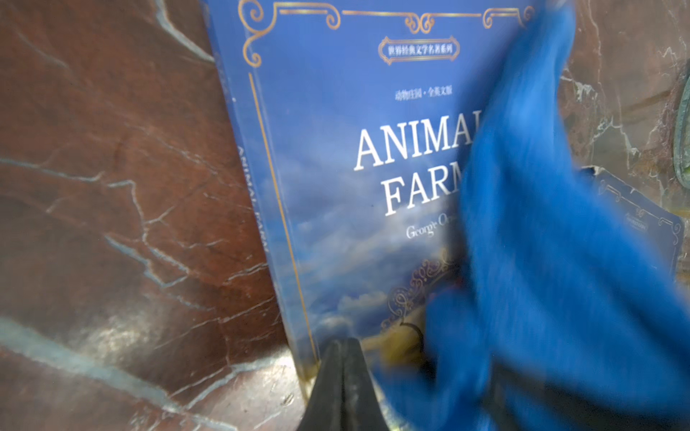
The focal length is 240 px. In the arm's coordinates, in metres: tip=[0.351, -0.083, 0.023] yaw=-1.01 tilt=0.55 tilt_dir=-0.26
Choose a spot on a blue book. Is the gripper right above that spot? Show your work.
Blue book: at (354, 149)
Spot straight below the gripper: (336, 339)
Offset right in the image ~ 0.008 m
Offset up in the image ~ 0.074 m
Image right, in the arm's axes = (cos(yaw), sin(yaw)) = (cos(-1.01), sin(-1.01)) = (0.532, -0.847)
Image up, in the arm's axes = (-sin(yaw), cos(yaw)) = (0.847, 0.532)
Move = offset right * image right + offset up * image up = 0.008 * (0.532, -0.847) + 0.074 * (0.847, 0.532) = (0.067, 0.033) m
Goal = tip + move = (0.351, -0.083) + (0.067, 0.033) = (0.418, -0.050) m
Length of the move = sqrt(0.067**2 + 0.033**2) = 0.075 m
Lined up (within 0.02 m)? 0.075 >= 0.02, so no
